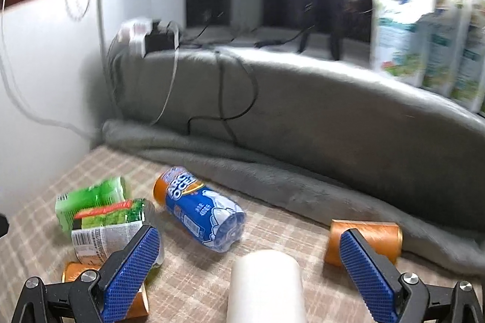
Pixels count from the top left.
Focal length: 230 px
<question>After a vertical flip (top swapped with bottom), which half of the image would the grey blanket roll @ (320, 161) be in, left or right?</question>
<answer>right</answer>
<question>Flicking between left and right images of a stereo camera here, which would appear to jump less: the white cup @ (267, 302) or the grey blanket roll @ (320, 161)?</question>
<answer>the grey blanket roll</answer>
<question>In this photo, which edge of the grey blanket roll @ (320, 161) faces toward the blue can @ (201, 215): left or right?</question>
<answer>left</answer>
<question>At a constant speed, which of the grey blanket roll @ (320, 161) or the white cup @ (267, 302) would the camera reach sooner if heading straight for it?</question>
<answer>the white cup</answer>
